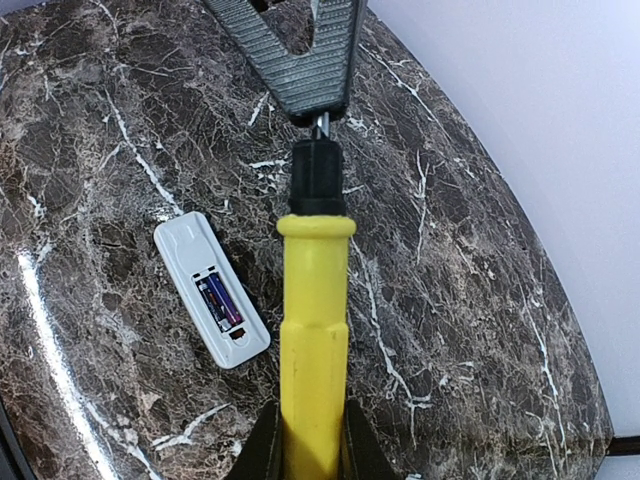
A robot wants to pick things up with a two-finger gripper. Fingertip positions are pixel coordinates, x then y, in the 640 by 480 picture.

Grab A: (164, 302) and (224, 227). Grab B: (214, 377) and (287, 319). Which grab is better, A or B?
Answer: A

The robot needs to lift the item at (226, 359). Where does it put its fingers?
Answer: [[171, 307], [244, 272]]

